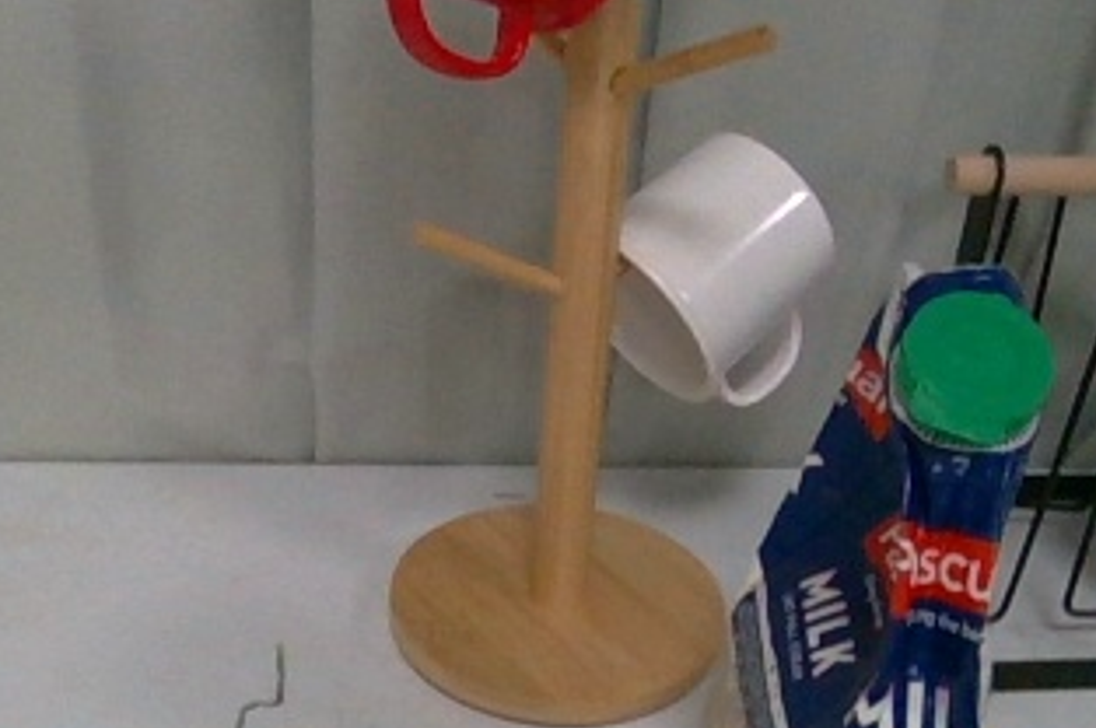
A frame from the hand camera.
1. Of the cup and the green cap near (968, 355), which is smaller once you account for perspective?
green cap
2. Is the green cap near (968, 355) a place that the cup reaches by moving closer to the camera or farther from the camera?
closer
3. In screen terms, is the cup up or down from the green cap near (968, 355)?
up
